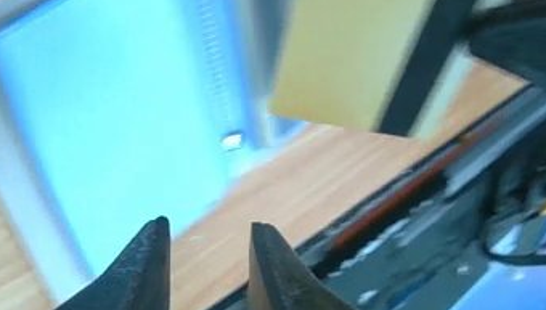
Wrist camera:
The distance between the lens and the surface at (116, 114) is 20 cm.
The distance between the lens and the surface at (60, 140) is 19 cm.
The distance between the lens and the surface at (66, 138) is 19 cm.
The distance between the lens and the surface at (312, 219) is 31 cm.
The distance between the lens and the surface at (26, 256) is 20 cm.
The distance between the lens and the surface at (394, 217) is 38 cm.
